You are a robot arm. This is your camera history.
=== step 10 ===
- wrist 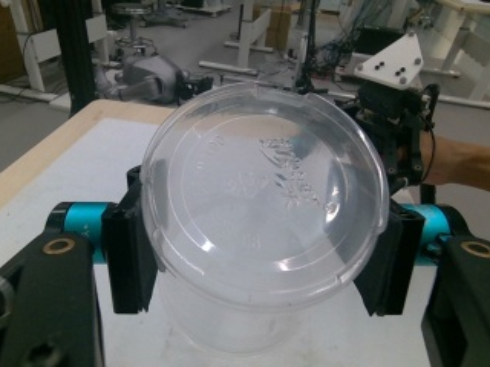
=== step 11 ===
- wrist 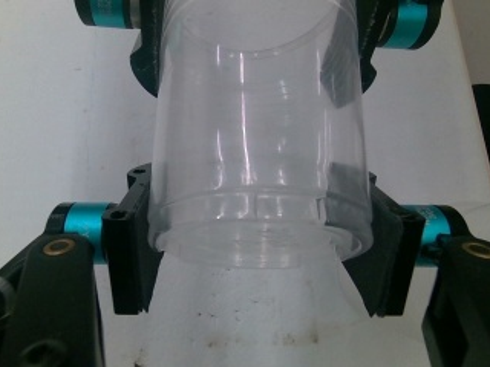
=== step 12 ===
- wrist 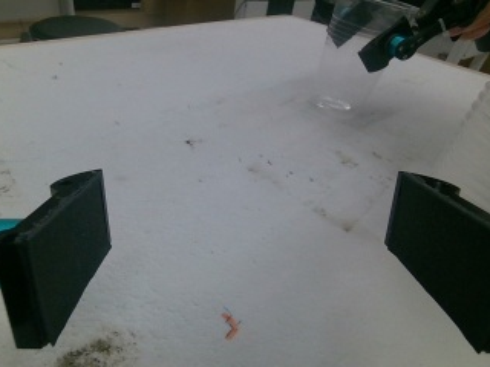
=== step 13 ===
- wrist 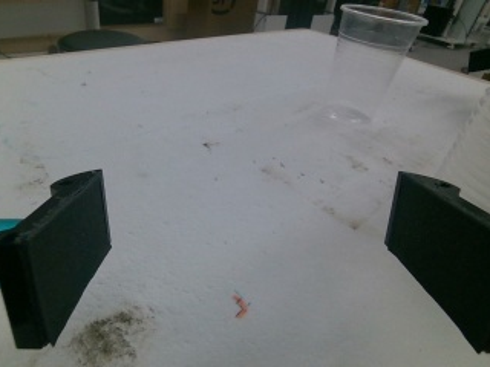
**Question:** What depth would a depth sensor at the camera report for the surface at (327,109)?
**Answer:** 34.7 cm

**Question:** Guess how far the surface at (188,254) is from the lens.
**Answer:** 16.4 cm

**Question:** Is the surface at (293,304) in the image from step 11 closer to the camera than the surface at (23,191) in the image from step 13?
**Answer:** No

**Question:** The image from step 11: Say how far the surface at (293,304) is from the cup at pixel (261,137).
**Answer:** 18.1 cm

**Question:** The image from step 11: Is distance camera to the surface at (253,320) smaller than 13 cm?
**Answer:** No

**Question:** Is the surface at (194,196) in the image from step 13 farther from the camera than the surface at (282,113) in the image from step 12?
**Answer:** No

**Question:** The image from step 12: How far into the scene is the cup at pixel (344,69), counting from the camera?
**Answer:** 30.7 cm

